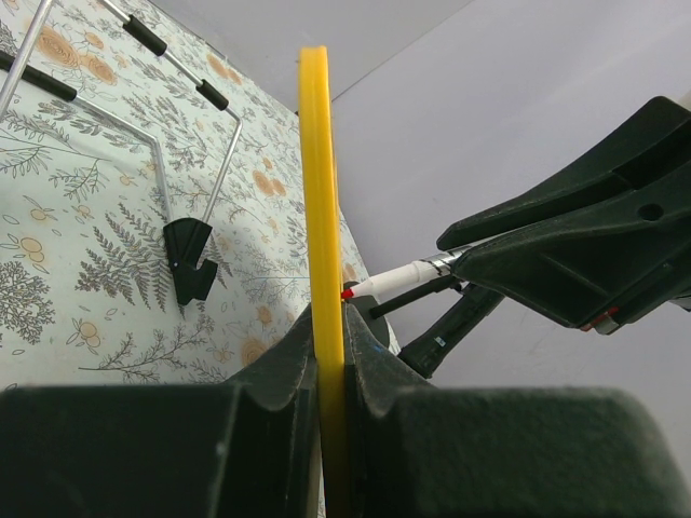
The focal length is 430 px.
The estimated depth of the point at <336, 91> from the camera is 856 millimetres.
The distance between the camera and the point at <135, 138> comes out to 377 millimetres.
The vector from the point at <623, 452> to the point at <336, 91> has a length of 902 millimetres.
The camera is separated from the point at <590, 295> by 198 millimetres.
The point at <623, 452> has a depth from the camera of 30 millimetres.
